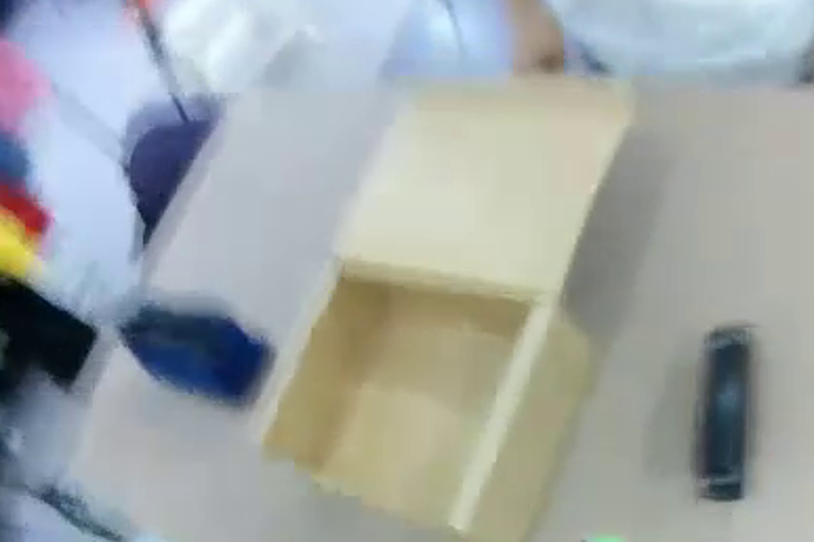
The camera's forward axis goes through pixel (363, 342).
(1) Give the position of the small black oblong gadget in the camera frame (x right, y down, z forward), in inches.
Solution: 10.1, 0.1, 19.5
